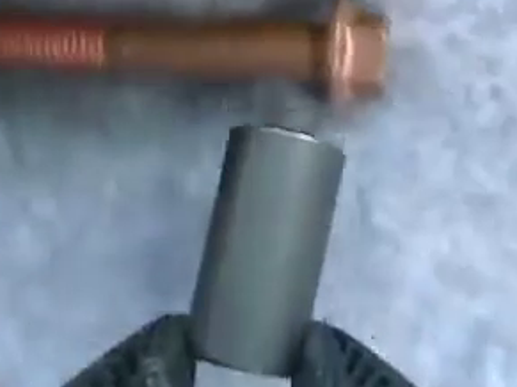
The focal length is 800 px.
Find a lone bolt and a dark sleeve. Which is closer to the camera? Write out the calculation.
Lone bolt: pixel (164, 47), depth ≈ 13.6 cm
Dark sleeve: pixel (265, 242), depth ≈ 11.5 cm
Comparison: 11.5 < 13.6
Closer: dark sleeve
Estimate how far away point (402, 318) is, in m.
0.14
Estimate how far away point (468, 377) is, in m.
0.14
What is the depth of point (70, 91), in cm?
14.9
